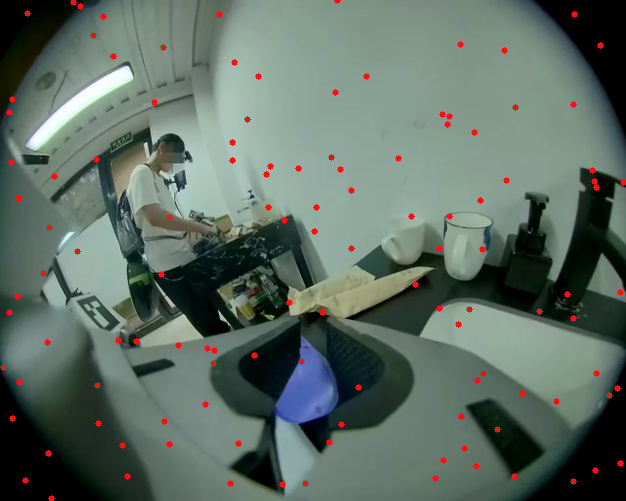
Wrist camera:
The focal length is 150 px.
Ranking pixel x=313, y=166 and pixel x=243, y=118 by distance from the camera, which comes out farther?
pixel x=243, y=118
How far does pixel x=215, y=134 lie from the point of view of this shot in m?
1.189 m
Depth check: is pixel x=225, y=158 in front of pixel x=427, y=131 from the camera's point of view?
nope
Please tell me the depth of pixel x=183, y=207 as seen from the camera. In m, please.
1.427 m
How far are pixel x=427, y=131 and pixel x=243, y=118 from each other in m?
1.010 m
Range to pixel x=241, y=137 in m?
0.829 m
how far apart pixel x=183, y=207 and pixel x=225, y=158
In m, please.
0.809 m
